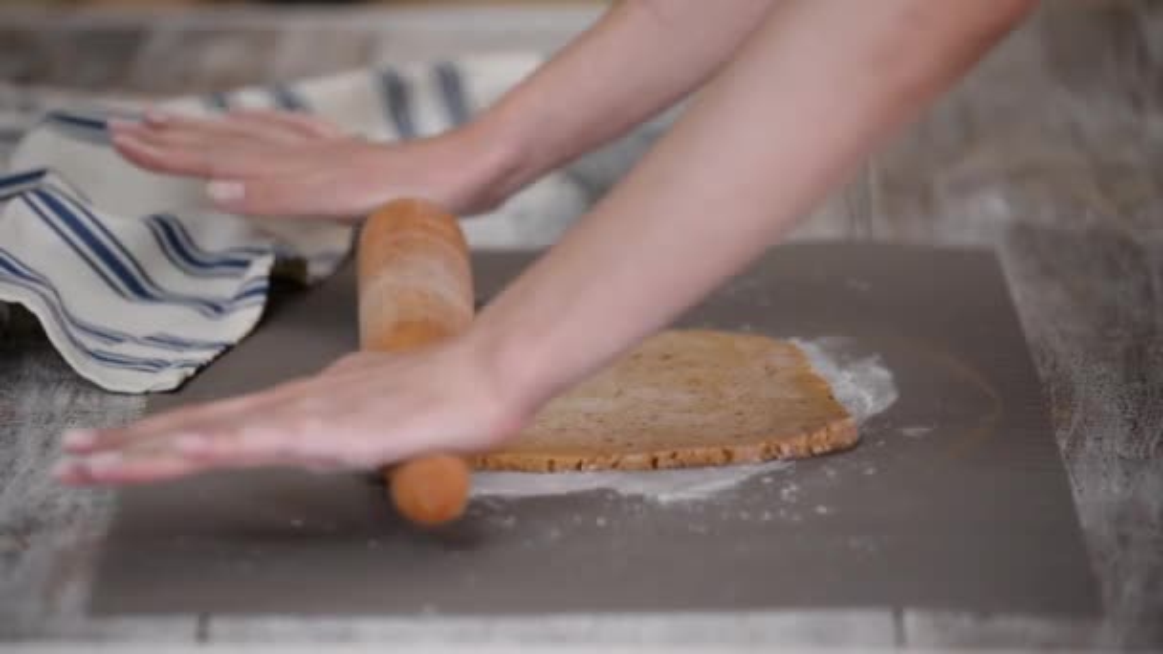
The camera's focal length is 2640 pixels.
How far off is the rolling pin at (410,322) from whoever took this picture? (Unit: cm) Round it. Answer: 140 cm
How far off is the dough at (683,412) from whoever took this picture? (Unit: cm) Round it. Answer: 140 cm
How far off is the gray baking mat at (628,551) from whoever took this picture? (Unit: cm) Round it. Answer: 126 cm
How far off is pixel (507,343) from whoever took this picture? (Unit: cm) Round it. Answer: 125 cm
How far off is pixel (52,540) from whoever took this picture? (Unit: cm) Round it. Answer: 129 cm
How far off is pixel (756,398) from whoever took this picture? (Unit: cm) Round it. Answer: 141 cm
